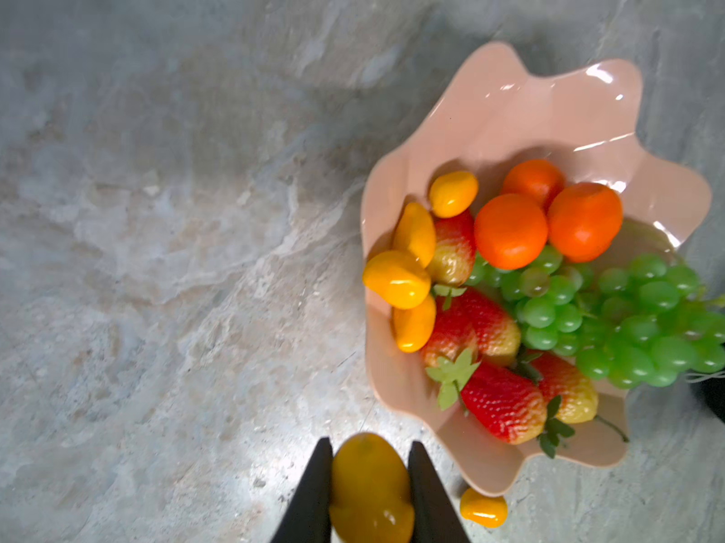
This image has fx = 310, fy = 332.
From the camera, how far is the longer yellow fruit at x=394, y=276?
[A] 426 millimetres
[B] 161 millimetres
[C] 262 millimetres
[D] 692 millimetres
B

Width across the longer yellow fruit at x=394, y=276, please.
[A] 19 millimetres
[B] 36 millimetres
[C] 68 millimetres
B

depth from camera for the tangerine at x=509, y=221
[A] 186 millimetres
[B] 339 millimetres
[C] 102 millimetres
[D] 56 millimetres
A

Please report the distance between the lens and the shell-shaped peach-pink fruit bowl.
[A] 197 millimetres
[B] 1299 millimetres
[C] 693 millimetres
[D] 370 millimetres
A

